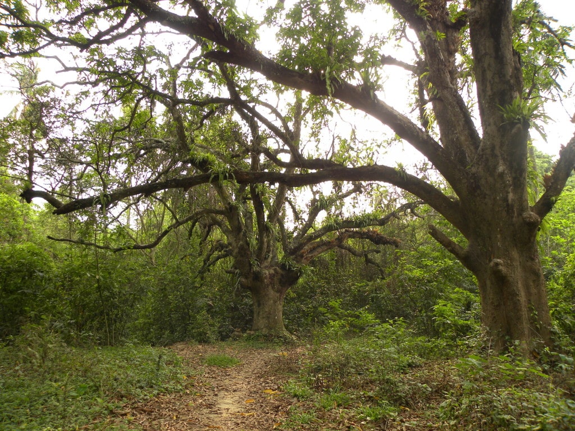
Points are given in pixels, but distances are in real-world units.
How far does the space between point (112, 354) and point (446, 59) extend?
8.14 metres

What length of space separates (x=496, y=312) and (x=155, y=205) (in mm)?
12962

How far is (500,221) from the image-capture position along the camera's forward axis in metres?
5.51

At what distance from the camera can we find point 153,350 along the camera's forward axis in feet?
22.0

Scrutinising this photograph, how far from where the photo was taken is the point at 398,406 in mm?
4148

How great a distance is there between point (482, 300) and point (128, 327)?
8.70 meters

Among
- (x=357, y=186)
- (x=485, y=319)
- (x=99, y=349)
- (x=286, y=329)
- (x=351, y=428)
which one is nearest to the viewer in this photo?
(x=351, y=428)

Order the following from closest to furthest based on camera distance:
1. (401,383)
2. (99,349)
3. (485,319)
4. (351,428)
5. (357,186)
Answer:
(351,428) → (401,383) → (485,319) → (99,349) → (357,186)

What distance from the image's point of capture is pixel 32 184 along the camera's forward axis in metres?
6.02

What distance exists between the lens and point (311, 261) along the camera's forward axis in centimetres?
1412

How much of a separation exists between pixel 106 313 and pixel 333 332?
204 inches

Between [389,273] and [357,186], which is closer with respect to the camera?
[357,186]

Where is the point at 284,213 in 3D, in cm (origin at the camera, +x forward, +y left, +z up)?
(1344, 10, 7)

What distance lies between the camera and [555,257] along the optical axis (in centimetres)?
1116

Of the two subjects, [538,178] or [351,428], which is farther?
[538,178]

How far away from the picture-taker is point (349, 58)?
6.23m

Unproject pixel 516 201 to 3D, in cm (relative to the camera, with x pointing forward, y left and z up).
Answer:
(547, -355, 22)

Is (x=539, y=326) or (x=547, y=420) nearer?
(x=547, y=420)

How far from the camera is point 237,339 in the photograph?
10.8 m

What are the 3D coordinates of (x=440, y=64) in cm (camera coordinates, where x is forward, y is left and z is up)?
(648, -282, 278)

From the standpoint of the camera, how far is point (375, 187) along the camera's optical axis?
11.9m

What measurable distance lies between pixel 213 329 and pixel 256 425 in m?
6.67

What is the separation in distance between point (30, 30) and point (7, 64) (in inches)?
85.8
